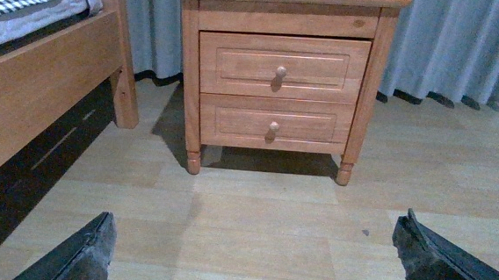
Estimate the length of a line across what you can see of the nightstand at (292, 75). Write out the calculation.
Physical span ≈ 43.1 cm
Edges: (184, 67), (378, 82)
Span in the image = √((378 − 184)² + (82 − 67)²) = 195 px
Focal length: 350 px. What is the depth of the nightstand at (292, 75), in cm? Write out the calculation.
Distance = focal length × physical span / span in the image = 350 × 43.1 / 195 = 77.4 cm
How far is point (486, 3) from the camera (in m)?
1.134
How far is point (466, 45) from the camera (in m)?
1.216
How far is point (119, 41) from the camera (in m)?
0.943
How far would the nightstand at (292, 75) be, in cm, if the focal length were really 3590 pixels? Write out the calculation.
Distance = focal length × physical span / span in the image = 3590 × 43.1 / 195 = 793.5 cm
